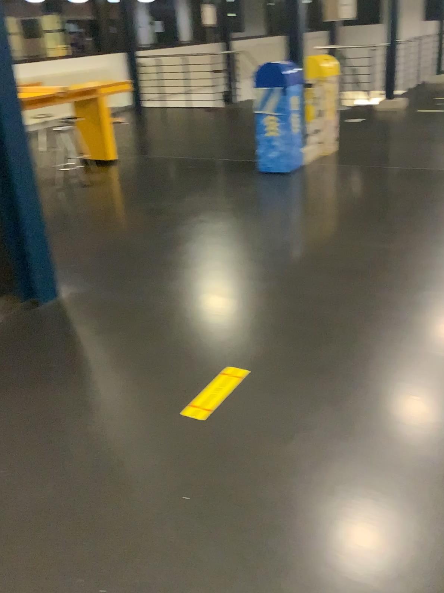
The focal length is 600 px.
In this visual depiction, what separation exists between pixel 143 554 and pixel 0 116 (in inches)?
93.2

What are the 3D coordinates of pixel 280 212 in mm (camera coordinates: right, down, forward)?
(479, -685, 4812)

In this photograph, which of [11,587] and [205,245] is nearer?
[11,587]

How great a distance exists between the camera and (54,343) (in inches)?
120

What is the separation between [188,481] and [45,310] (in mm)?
1709

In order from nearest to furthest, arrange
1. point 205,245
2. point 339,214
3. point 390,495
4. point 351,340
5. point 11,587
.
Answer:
point 11,587 < point 390,495 < point 351,340 < point 205,245 < point 339,214

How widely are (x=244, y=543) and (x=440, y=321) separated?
1.67 meters

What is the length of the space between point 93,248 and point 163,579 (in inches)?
117

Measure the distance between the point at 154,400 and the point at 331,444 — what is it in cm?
77

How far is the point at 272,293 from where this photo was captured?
11.2 ft

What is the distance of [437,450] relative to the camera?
2104mm

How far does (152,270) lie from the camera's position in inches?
152

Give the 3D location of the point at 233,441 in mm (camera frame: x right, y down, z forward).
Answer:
(43, 539, 2231)

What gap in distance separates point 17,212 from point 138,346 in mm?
1063

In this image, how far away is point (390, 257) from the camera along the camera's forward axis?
12.5 ft

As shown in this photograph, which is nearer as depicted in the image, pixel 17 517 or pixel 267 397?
pixel 17 517

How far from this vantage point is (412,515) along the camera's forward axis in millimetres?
1841

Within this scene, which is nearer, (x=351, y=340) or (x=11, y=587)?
(x=11, y=587)

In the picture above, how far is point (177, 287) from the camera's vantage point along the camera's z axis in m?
3.59

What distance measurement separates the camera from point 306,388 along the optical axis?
99.1 inches

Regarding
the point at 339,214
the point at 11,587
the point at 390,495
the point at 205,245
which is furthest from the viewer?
the point at 339,214

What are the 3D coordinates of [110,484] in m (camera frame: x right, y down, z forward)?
(-0.38, 0.64, 2.07)

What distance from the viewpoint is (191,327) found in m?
3.10
